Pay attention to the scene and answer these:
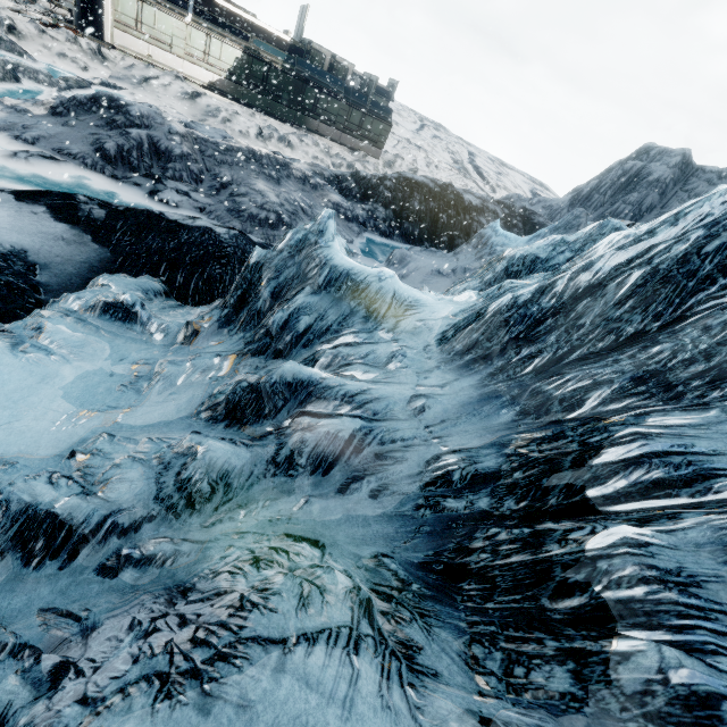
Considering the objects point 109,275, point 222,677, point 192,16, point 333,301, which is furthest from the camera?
point 192,16

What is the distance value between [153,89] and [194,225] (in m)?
18.2

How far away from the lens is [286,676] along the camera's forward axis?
3.42 ft

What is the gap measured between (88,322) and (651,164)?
127 feet

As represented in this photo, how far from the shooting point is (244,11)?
2470cm

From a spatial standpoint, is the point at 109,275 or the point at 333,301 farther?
the point at 109,275

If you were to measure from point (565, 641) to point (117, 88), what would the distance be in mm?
26292

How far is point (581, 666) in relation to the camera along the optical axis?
1.05 m

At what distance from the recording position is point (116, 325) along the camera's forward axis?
5230 millimetres

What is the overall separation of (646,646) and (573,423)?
134 centimetres

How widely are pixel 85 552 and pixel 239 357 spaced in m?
2.05

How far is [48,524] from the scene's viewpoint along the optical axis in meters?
2.51

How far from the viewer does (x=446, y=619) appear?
141 cm

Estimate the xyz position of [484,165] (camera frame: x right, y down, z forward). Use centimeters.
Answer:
(1696, -2779, 5097)

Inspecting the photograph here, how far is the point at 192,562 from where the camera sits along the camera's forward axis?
2291 mm

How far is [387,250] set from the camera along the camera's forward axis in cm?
1673

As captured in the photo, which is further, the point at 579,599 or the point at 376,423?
the point at 376,423

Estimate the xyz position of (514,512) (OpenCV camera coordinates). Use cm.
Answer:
(75, 75, 182)

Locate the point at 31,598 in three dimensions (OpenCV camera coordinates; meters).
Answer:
(-2.17, 1.53, 2.37)

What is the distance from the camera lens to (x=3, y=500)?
2627 millimetres

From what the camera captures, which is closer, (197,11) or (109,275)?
(109,275)

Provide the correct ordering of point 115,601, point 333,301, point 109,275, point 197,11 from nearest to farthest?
point 115,601
point 333,301
point 109,275
point 197,11

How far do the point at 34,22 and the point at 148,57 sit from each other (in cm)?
563
